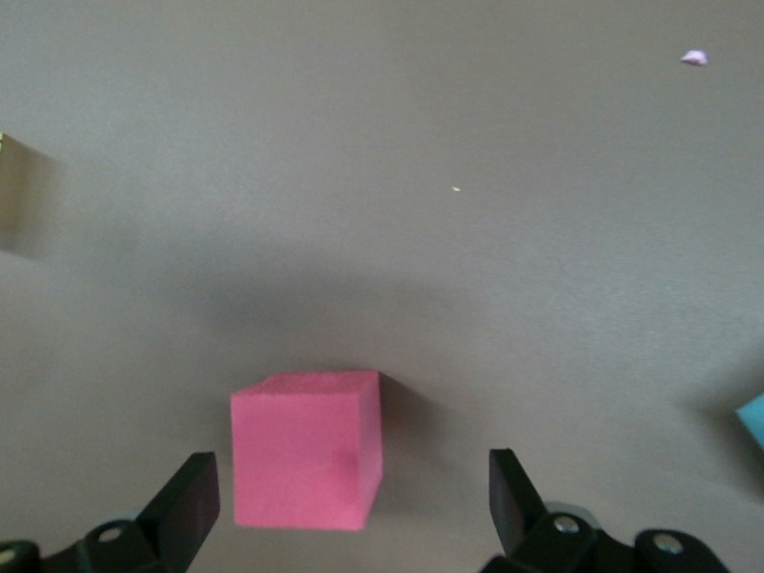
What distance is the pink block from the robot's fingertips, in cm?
4.2cm.

